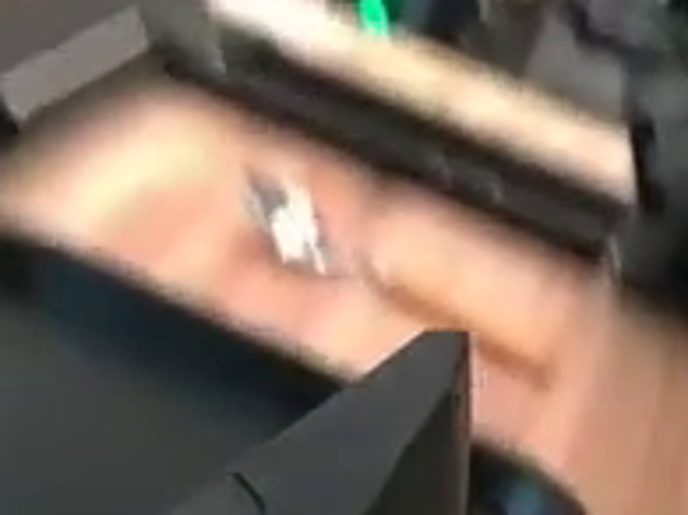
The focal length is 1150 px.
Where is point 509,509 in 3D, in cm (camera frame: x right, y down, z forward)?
(7.3, 10.9, 50.0)

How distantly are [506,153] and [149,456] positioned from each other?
1.107 ft

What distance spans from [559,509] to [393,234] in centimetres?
22.6

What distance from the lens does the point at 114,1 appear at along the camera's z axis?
104.26 inches

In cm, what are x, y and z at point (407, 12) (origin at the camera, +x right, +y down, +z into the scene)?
(11.5, -42.7, 198.8)

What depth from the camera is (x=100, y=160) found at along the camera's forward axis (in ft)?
2.165

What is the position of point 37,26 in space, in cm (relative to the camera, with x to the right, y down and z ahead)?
(-61.3, -47.9, 248.5)

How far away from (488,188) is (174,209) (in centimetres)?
18.8

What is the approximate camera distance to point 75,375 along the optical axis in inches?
20.72

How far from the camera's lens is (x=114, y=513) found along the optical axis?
0.469 m

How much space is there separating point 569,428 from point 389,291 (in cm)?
12.4

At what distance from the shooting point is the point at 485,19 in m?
2.594

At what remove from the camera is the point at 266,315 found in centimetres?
58.6

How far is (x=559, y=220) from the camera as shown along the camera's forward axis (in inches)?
27.15

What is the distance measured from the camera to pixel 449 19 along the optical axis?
2.065m

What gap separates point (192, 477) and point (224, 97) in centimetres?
31.0

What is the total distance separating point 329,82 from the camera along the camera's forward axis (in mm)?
762

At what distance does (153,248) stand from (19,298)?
0.244ft
